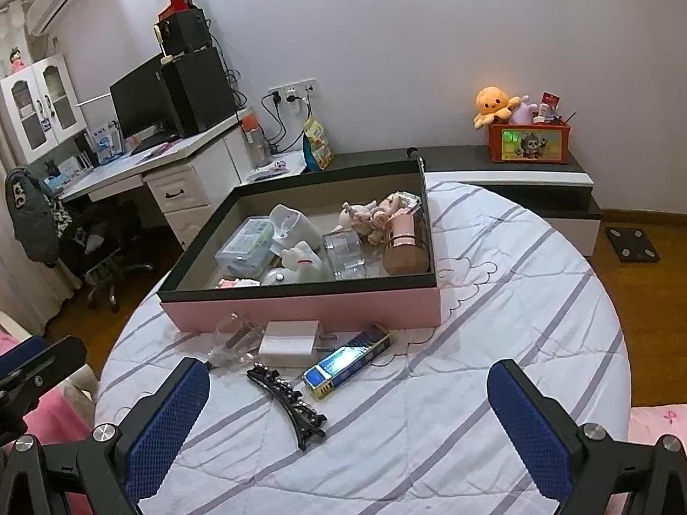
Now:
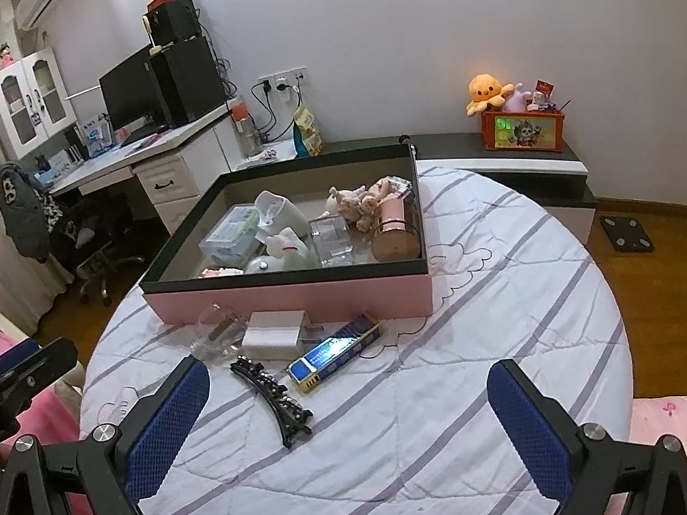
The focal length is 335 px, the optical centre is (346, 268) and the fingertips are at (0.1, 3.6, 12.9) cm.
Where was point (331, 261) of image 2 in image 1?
[344, 273]
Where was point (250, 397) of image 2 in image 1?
[266, 402]
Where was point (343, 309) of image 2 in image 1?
[355, 320]
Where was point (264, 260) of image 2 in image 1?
[280, 272]
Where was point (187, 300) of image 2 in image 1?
[204, 309]
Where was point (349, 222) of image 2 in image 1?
[361, 236]
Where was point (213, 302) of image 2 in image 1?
[231, 311]
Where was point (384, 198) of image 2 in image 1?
[394, 213]
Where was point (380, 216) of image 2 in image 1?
[391, 231]
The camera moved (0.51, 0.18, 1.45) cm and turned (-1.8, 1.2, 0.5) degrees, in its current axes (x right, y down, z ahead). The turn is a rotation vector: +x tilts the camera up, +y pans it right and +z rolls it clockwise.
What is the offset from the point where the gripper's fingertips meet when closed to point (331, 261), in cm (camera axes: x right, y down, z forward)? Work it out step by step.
In image 1: (344, 273)
Lens distortion: small
With the camera's turn undone = (344, 273) rotated by (1.8, -1.2, -0.5) degrees = (337, 263)
Shift in x = 337 − 331 = 6 px, too small to triangulate
Depth by eye ≈ 29.0 cm
Right of the camera = (x − centre x) × depth ÷ focal length = (331 − 346) × 29.0 ÷ 335 = -1.3 cm
Down from the camera = (y − centre y) × depth ÷ focal length = (261 − 268) × 29.0 ÷ 335 = -0.6 cm
From the fingertips = (right, down, depth) − fingertips = (-1.3, -0.6, 29.0) − (0.1, 3.6, 12.9) = (-1.4, -4.2, 16.1) cm
Would closing now pinch that exact spot? no
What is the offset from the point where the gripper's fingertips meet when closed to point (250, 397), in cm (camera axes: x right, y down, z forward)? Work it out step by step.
In image 1: (266, 402)
Lens distortion: too large to triangulate
Depth by eye ≈ 23.6 cm
Right of the camera ≈ -7.4 cm
Down from the camera ≈ 9.9 cm
From the fingertips = (right, down, depth) − fingertips = (-7.4, 9.9, 23.6) − (0.1, 3.6, 12.9) = (-7.5, 6.3, 10.7) cm
Would closing now pinch that exact spot? no
